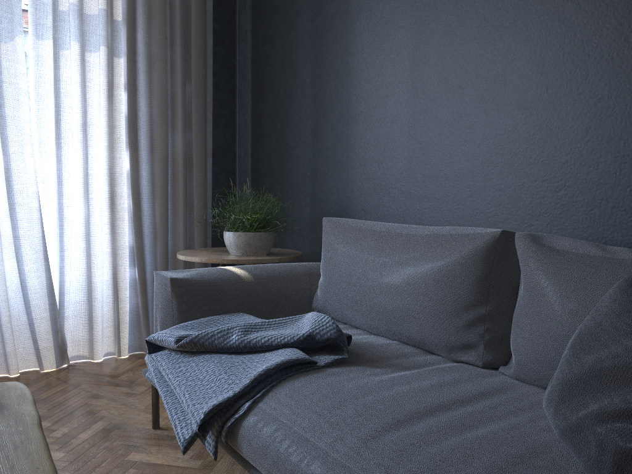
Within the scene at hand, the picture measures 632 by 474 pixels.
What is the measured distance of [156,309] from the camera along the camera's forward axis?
200 centimetres

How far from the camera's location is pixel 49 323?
2715mm

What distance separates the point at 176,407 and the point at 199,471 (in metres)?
0.33

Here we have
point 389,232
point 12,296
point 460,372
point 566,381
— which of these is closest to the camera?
point 566,381

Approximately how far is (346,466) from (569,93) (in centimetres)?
124

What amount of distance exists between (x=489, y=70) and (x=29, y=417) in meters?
1.67

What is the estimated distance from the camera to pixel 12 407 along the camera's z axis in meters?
0.84

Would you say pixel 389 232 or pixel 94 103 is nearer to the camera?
pixel 389 232

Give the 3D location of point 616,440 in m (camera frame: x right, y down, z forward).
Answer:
(0.44, 0.29, 0.80)

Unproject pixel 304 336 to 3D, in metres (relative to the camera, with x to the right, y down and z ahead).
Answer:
(-0.03, 0.25, 1.52)

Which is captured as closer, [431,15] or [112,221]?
[431,15]

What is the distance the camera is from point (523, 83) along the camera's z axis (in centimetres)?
173

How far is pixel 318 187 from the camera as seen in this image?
2721 mm

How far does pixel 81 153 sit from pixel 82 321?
2.86ft

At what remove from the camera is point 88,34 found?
274cm

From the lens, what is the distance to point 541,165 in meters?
1.69

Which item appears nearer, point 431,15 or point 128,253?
point 431,15

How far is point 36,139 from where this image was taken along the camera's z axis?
2679 millimetres

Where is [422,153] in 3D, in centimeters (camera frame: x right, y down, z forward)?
(41, -35, 212)

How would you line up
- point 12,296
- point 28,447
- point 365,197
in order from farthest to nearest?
point 12,296
point 365,197
point 28,447

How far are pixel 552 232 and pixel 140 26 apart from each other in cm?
234

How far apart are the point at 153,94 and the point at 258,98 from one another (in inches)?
23.3

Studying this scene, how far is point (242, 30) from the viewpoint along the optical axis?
3340 mm
